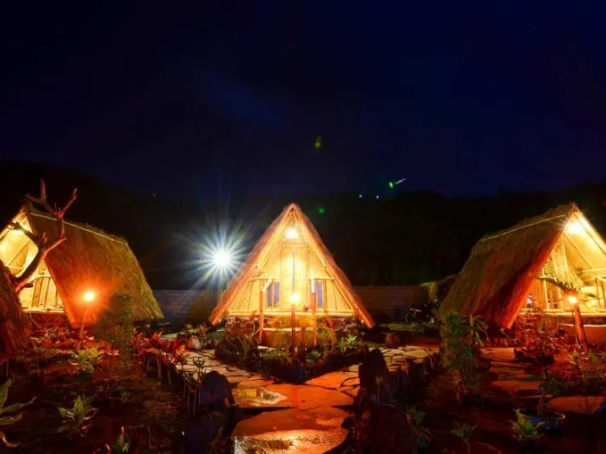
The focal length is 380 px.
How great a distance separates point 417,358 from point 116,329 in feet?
21.8

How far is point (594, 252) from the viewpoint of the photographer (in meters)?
10.7

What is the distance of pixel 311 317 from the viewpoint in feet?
32.8

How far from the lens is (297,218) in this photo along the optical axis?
996 centimetres

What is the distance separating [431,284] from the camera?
699 inches

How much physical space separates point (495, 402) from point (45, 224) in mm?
12024

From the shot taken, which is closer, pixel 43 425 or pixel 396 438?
pixel 396 438

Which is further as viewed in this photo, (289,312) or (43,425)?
(289,312)

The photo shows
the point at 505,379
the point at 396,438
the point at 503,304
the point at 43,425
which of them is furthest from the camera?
the point at 503,304

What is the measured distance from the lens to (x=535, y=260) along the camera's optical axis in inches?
365

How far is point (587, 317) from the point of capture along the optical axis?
36.7 ft

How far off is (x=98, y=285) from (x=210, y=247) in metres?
23.7

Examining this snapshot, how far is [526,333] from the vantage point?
1067 cm

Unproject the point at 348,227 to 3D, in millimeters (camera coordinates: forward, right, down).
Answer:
(37943, 4557, 105)

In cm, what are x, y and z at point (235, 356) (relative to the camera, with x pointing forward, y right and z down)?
(864, -153, 293)

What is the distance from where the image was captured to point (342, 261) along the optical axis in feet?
95.0

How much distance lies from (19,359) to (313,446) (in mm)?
6476

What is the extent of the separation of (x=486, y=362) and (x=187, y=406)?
634cm

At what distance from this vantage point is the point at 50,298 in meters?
12.1

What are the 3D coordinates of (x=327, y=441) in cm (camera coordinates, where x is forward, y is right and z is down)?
(430, 28, 244)

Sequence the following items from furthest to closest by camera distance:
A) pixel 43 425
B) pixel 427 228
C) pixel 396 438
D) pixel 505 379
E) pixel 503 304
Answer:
pixel 427 228 → pixel 503 304 → pixel 505 379 → pixel 43 425 → pixel 396 438

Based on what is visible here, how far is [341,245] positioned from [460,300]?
21.7 m

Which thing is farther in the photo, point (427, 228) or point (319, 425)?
point (427, 228)
